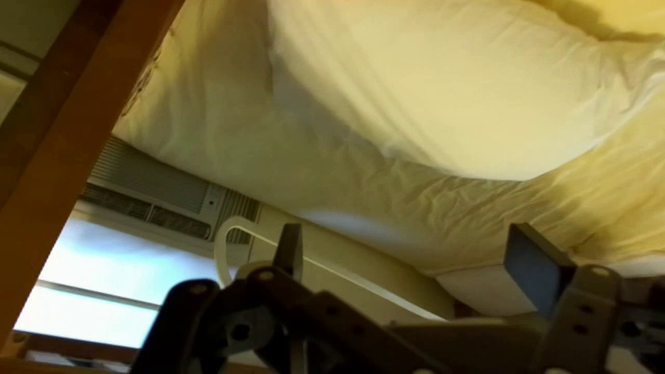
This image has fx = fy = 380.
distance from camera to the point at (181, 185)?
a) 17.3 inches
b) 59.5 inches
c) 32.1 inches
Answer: b
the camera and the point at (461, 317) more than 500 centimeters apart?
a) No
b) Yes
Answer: a
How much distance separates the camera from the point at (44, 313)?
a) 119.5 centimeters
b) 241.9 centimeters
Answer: a
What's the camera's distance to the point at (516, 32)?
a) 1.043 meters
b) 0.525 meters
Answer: b
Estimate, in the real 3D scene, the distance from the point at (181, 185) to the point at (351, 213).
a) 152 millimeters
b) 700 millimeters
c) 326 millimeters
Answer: b
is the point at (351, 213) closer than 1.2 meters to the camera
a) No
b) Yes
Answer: a
